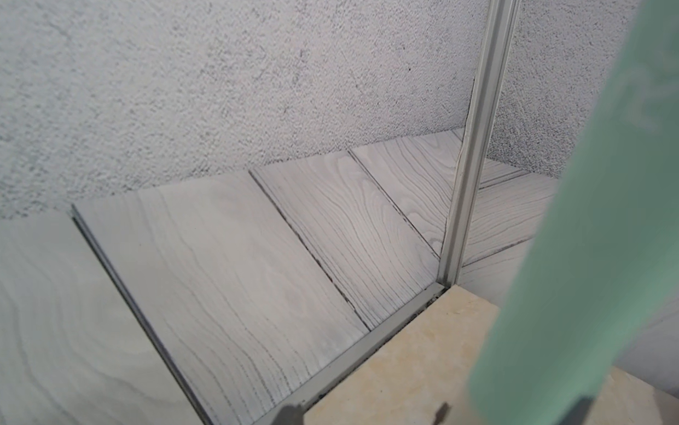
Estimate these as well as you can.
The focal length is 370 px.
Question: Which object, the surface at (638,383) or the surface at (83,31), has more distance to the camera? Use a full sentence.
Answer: Comparing the surface at (638,383) with the surface at (83,31), the object at greater depth is the surface at (638,383).

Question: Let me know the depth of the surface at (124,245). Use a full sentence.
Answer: Looking through the camera, the surface at (124,245) is about 25.2 centimetres away.

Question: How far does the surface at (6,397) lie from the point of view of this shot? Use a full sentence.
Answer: Relative to the camera, the surface at (6,397) sits at a depth of 21.3 centimetres.

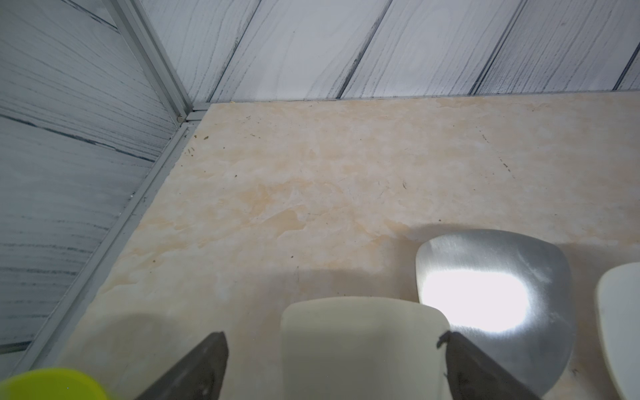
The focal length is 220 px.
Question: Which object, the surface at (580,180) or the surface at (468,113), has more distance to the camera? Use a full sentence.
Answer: Comparing the surface at (580,180) with the surface at (468,113), the object at greater depth is the surface at (468,113).

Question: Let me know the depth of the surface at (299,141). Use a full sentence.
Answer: Looking through the camera, the surface at (299,141) is about 30.0 centimetres away.

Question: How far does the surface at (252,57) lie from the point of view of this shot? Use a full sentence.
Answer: Relative to the camera, the surface at (252,57) sits at a depth of 33.4 centimetres.

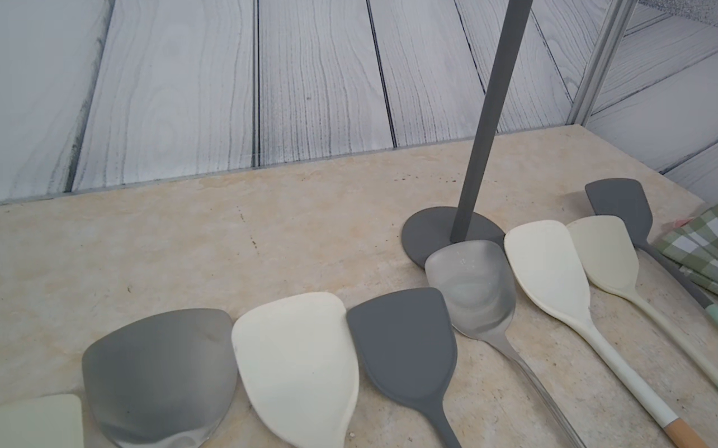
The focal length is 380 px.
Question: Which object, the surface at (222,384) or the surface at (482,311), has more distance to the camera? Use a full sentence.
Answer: Comparing the surface at (222,384) with the surface at (482,311), the object at greater depth is the surface at (482,311).

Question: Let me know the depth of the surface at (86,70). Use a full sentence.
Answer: Looking through the camera, the surface at (86,70) is about 45.6 centimetres away.

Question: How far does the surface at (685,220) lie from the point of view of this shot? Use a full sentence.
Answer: Relative to the camera, the surface at (685,220) sits at a depth of 51.1 centimetres.

